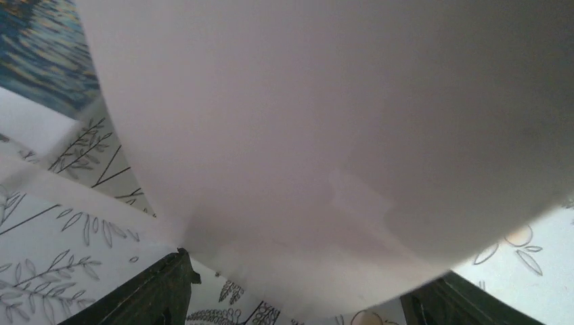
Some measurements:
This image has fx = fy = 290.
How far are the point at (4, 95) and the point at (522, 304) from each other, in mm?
Approximately 203 mm

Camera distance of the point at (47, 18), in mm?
Approximately 121 mm

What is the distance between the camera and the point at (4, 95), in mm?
Approximately 113 mm

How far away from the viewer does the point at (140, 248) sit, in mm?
Approximately 101 mm

